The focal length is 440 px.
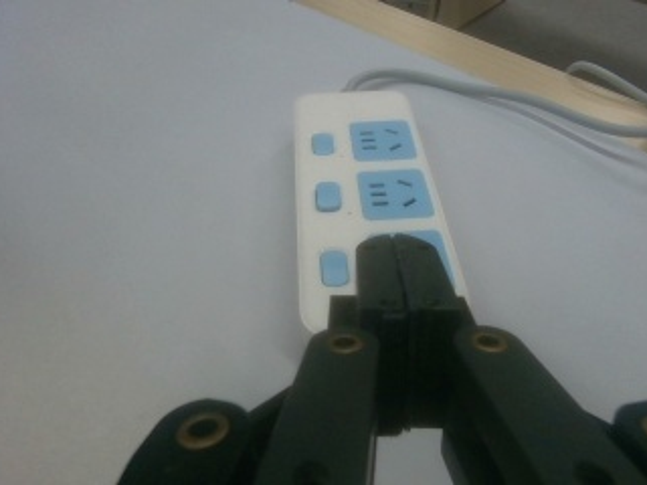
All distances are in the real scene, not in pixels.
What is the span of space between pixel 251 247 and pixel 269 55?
199 mm

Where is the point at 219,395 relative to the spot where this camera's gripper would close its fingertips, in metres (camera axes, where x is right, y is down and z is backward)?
(-0.060, 0.058, -0.077)

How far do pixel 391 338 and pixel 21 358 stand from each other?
0.633 feet

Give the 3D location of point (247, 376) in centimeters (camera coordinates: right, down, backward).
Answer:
(-3.2, 5.8, -19.3)

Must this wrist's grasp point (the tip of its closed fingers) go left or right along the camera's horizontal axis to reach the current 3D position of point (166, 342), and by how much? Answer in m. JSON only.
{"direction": "left", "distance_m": 0.087}

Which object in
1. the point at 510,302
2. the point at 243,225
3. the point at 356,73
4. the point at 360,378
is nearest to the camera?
the point at 360,378

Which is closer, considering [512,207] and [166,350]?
[166,350]

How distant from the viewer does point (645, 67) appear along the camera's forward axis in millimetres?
1523

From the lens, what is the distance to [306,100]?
0.272 m

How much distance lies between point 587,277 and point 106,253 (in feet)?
0.824

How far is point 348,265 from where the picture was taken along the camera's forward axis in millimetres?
191

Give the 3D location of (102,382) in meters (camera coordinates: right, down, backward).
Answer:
(-0.094, 0.060, -0.194)

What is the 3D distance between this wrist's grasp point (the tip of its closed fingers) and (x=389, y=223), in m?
0.096

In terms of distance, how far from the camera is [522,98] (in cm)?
29.9

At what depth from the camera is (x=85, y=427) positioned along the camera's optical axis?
0.182 meters

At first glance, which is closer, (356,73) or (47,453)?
(47,453)

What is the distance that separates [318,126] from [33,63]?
25.8 centimetres

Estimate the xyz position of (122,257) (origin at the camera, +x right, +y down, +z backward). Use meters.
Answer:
(-0.104, 0.008, -0.235)

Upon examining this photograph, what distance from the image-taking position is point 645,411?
0.183 feet

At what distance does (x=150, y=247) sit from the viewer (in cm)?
23.9

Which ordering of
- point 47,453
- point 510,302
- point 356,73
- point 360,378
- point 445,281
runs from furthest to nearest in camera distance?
point 356,73 > point 510,302 > point 47,453 > point 445,281 > point 360,378

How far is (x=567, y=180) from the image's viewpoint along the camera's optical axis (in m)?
0.264

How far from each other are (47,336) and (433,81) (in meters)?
0.291

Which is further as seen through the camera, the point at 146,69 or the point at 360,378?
the point at 146,69

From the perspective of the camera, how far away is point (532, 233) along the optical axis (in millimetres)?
238

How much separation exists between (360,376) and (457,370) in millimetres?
16

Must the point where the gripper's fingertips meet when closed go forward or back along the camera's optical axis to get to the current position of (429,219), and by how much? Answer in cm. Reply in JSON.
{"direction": "forward", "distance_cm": 9.4}
